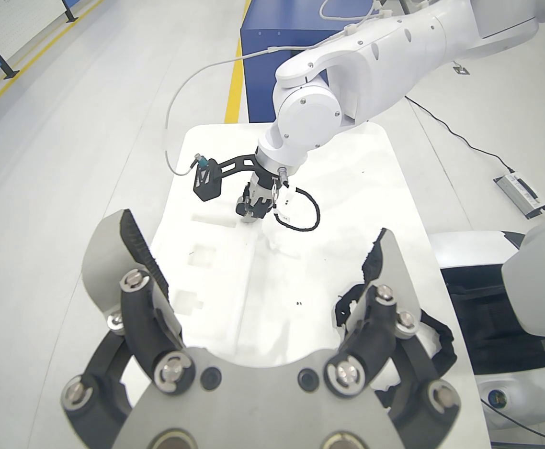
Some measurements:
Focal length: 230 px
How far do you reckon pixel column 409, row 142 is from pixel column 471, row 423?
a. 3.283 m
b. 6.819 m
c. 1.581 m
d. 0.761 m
c
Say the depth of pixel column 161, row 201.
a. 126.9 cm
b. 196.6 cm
a
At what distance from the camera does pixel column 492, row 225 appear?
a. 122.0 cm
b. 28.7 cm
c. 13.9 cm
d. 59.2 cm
a
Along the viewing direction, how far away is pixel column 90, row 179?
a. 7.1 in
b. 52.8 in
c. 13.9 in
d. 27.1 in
b
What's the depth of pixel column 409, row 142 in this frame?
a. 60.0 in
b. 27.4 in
a
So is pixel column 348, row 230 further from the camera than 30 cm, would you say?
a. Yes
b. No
a
